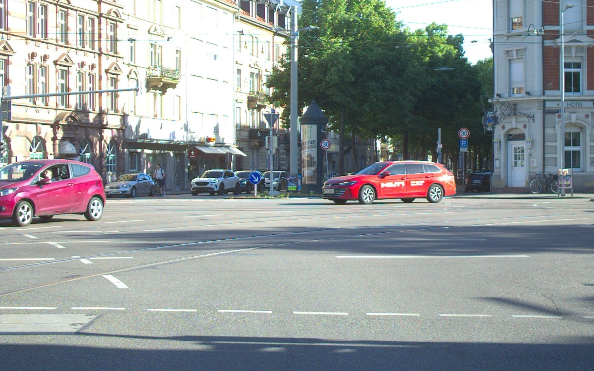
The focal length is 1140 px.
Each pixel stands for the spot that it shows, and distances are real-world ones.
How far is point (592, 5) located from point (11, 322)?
170 feet

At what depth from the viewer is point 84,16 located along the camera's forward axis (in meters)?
70.2

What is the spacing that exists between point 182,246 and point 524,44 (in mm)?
42683

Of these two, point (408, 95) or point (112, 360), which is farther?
point (408, 95)

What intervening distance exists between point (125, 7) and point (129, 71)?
13.7 ft

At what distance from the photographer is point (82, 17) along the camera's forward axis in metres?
69.8

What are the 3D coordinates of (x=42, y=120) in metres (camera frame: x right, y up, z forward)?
(-14.52, 3.72, 64.90)

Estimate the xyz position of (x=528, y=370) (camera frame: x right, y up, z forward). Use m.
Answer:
(1.70, -1.35, 8.38)

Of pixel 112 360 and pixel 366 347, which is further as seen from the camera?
pixel 366 347

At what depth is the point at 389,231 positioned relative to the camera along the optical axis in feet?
73.6

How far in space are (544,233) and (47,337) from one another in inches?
585

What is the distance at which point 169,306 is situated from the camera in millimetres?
11164

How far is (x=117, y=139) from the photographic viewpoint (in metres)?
74.0

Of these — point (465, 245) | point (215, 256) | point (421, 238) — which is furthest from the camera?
point (421, 238)

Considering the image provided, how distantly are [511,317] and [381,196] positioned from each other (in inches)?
1072

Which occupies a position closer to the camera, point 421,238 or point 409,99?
point 421,238

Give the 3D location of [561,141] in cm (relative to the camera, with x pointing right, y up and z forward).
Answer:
(1339, 220, 5754)

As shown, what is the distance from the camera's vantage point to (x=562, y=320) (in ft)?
35.7

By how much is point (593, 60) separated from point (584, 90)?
153 cm

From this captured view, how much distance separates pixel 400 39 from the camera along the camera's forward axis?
6933 centimetres

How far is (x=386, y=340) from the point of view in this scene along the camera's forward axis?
9446 millimetres

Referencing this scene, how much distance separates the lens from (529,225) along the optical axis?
24391 mm

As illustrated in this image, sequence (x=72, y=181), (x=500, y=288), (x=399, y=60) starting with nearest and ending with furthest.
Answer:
(x=500, y=288) < (x=72, y=181) < (x=399, y=60)
